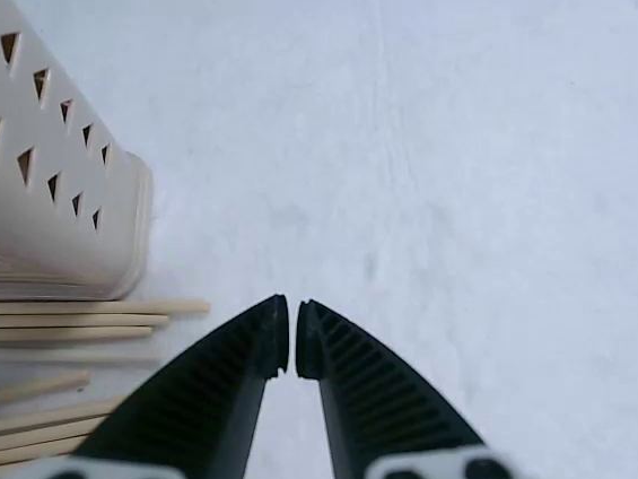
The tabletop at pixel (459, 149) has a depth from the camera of 25.0 cm.
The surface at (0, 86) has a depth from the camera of 13.1 cm.
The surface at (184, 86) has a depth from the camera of 26.1 cm.
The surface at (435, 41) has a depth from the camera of 26.7 cm.
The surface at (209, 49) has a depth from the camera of 26.7 cm.
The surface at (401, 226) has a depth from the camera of 24.0 cm.
